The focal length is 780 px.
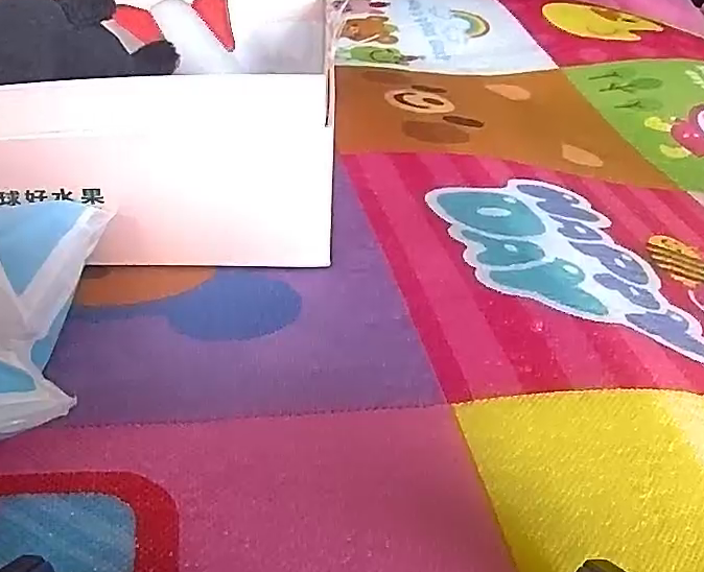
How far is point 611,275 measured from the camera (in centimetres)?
29.2

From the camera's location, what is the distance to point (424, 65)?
0.559 meters

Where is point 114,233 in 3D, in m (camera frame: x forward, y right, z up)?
(0.257, -0.080, 0.019)

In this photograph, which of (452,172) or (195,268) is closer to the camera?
(195,268)

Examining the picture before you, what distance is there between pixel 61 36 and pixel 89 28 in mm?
13

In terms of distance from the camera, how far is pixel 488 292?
0.848 ft

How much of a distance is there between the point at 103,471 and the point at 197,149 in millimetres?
110

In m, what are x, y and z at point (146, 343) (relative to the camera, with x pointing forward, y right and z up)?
(0.225, -0.061, -0.017)

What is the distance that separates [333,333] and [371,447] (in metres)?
0.052

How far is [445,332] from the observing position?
23.7 centimetres

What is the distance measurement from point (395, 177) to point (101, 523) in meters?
0.224

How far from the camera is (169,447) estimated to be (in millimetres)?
186

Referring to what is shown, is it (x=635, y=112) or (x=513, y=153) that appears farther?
(x=635, y=112)

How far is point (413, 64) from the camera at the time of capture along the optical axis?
563 millimetres

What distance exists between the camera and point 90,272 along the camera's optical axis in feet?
0.860

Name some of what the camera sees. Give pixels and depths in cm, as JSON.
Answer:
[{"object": "mat", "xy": [615, 326], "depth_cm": 24.8}, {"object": "dark plush toy", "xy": [36, 44], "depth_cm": 24.6}, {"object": "pink-white cardboard box", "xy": [83, 169], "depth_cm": 24.4}]

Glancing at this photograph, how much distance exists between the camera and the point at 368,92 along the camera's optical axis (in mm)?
473
